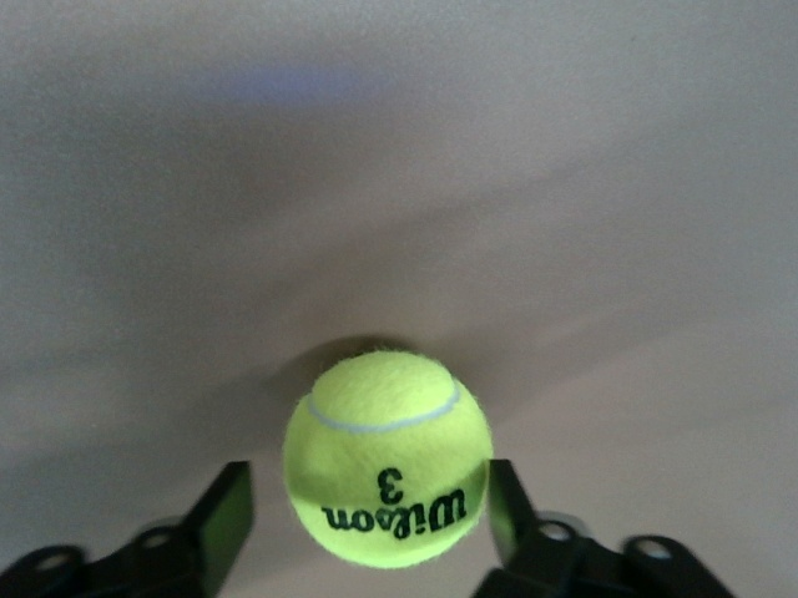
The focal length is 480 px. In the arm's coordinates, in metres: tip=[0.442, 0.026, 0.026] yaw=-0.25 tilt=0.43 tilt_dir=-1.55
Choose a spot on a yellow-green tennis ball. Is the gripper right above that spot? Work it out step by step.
Yellow-green tennis ball: at (389, 449)
Where the gripper would land: (370, 476)
Gap right in the picture ≈ 0.006 m
Gap up in the picture ≈ 0.034 m
Picture right, in the arm's axes = (cos(yaw), sin(yaw)) = (cos(-0.25), sin(-0.25)) = (0.969, -0.247)
Picture up, in the arm's axes = (-sin(yaw), cos(yaw)) = (0.247, 0.969)
Move = gap right × picture right + gap up × picture up = 0.006 × (0.969, -0.247) + 0.034 × (0.247, 0.969) = (0.014, 0.031) m
New position = tip + move = (0.442, 0.026) + (0.014, 0.031) = (0.456, 0.057) m
Distance to move = √(0.014² + 0.031²) = 0.034 m
Lined up (within 0.02 m)? 0.034 ≥ 0.02, so no
